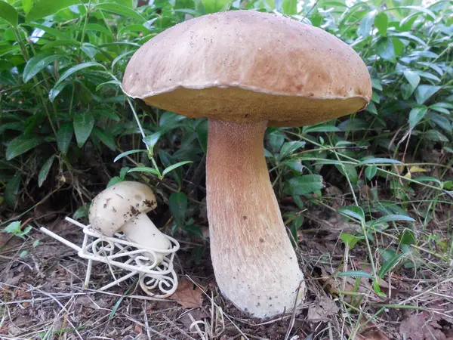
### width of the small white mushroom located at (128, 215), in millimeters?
roughly 43 mm

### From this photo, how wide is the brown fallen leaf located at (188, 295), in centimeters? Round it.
roughly 2 cm

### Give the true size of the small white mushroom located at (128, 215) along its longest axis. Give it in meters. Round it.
roughly 0.06 m

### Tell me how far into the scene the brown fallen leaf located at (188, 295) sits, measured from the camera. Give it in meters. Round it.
roughly 0.28 m

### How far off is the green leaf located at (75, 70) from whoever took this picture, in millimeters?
roughly 263 mm

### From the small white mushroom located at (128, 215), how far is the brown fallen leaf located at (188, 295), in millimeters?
roughly 78 mm

